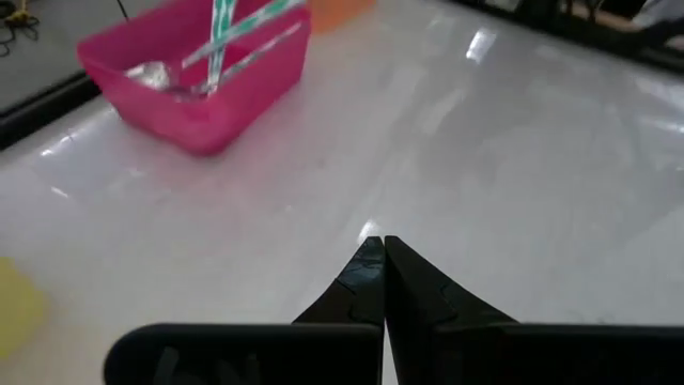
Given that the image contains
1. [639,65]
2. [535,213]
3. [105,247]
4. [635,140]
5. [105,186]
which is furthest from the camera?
[639,65]

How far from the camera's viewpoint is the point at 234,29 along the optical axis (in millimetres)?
327

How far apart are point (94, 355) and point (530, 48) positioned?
2.001 feet

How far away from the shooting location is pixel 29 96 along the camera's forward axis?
0.309 metres

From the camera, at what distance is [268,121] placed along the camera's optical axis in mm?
349

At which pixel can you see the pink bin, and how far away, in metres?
[192,79], 0.342 metres

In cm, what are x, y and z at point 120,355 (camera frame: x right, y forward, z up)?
(-2.4, 3.6, -1.7)

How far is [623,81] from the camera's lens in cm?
48.0

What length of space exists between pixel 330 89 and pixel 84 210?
0.856ft

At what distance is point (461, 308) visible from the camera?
62mm

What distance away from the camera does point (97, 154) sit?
0.299 meters

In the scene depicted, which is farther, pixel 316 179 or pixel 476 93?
pixel 476 93

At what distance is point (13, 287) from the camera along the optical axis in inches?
8.66

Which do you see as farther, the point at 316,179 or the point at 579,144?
the point at 579,144

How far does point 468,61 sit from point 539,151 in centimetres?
17.1

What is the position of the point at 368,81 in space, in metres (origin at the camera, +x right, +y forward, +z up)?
(0.028, 0.410, 0.135)

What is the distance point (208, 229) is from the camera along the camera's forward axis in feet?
0.873

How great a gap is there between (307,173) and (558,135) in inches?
11.40
